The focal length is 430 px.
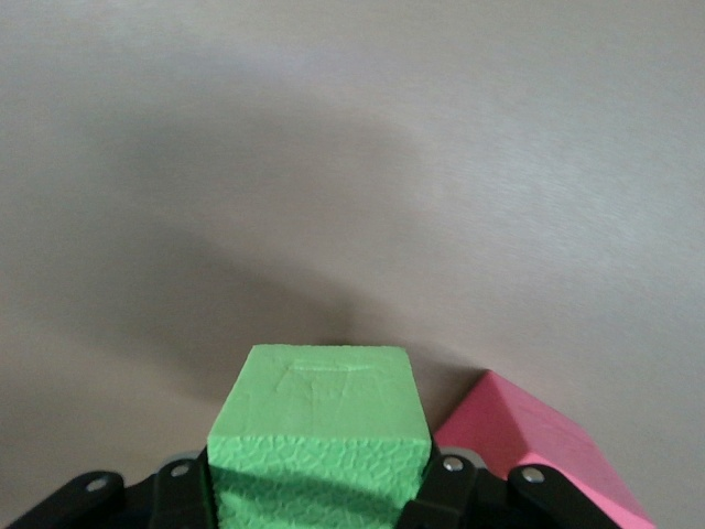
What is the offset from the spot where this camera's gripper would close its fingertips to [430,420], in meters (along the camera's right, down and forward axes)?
(0.049, 0.020, 0.055)

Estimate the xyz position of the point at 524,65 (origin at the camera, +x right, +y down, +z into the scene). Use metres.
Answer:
(0.070, -0.083, 0.175)

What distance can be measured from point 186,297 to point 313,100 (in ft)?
0.363

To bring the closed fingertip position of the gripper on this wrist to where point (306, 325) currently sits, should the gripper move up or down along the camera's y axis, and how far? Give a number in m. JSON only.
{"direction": "up", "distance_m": 0.031}

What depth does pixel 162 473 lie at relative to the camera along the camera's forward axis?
0.363 ft

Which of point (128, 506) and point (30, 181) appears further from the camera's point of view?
point (30, 181)

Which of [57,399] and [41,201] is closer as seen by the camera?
[41,201]

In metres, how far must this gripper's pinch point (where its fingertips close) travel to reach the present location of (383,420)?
0.045

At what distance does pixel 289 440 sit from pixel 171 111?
149mm

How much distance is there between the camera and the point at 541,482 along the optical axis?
102 mm

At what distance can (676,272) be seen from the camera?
194 mm

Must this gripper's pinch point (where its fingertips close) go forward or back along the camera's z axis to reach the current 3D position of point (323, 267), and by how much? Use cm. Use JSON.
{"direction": "forward", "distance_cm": 3.8}

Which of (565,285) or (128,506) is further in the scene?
(565,285)

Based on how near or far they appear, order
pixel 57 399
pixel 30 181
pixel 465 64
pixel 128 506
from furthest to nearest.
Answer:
pixel 57 399
pixel 30 181
pixel 465 64
pixel 128 506

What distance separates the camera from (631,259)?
194 millimetres

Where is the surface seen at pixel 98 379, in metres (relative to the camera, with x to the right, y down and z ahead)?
(-0.135, 0.060, 0.223)

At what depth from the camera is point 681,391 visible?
0.209m

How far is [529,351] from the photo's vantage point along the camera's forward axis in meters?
0.207

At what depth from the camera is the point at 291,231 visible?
198 mm

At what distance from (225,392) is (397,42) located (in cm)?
18.5

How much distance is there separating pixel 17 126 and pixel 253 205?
112 millimetres

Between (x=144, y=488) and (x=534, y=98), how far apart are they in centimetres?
19.6

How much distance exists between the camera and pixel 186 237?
0.201 m

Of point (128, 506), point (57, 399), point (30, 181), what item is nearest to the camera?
point (128, 506)

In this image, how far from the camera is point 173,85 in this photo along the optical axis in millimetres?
184

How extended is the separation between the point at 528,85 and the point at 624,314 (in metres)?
0.115

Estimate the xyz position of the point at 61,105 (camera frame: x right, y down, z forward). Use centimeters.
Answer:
(-13.1, -7.2, 18.8)
